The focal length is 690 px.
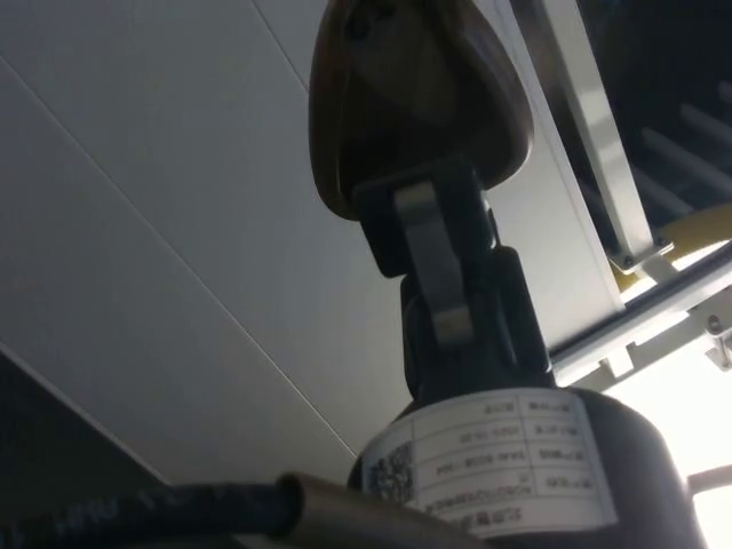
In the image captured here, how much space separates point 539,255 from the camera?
181.3 centimetres

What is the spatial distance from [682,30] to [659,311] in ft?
5.670

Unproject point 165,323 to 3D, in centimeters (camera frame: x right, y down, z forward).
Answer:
(-46.6, 8.4, 160.2)

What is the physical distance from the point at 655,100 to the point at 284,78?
243.2 cm

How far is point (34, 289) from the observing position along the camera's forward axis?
1.469 metres

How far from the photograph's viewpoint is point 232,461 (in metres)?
1.874

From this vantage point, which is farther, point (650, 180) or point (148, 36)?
point (650, 180)

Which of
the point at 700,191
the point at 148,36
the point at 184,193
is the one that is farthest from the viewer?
the point at 700,191

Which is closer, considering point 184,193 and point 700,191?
point 184,193

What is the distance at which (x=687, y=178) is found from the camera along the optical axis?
10.297ft

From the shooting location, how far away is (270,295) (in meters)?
1.632

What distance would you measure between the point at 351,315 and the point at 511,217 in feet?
1.523

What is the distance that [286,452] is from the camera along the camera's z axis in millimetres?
1916

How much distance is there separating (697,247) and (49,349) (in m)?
2.111

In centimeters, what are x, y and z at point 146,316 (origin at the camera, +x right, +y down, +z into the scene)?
(-50.1, 6.7, 158.0)

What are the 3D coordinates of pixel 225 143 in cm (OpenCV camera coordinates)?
(-28.7, -28.9, 140.6)

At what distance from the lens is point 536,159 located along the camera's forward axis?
167.4 cm

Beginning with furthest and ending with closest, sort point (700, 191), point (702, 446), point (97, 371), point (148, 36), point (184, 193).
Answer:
point (700, 191) → point (702, 446) → point (97, 371) → point (184, 193) → point (148, 36)

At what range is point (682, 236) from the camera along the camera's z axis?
8.290 ft

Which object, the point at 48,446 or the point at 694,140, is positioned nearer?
the point at 48,446

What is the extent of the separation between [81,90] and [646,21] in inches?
100.95

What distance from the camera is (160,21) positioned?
1257 millimetres

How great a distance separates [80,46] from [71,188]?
279 millimetres
